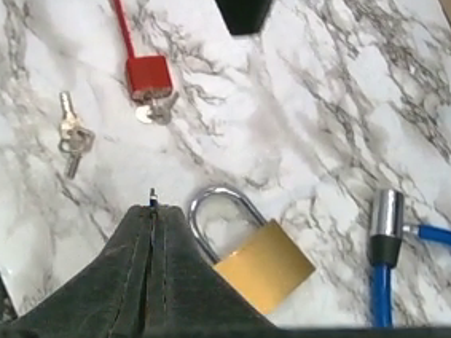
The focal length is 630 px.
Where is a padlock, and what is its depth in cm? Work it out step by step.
Position in the image: (268, 267)
Endpoints: (197, 197), (290, 290)
Size in the image = √((290 − 197)² + (290 − 197)²) = 132 px
Physical size ≈ 9.8 cm
Distance = focal length × physical size / size in the image = 630 × 9.8 / 132 = 46.8 cm
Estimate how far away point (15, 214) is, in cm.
45.5
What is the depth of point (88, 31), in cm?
52.2
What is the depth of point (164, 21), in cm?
54.0
